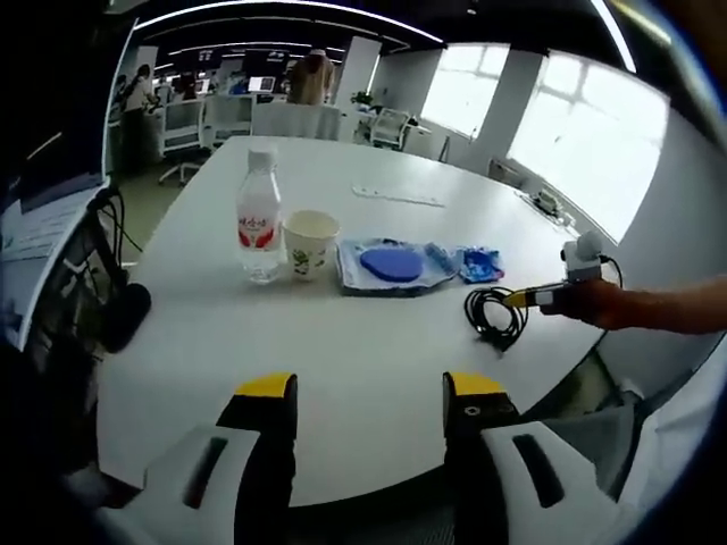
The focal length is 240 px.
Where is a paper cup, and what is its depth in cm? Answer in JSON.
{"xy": [311, 242], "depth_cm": 27.9}
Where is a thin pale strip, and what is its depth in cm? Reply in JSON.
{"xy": [394, 195], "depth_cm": 64.0}
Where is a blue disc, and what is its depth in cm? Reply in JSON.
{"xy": [393, 265], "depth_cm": 38.6}
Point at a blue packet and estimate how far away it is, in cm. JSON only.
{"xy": [482, 265], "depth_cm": 46.4}
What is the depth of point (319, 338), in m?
0.268
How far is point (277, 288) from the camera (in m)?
0.305
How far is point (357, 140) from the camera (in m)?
3.232
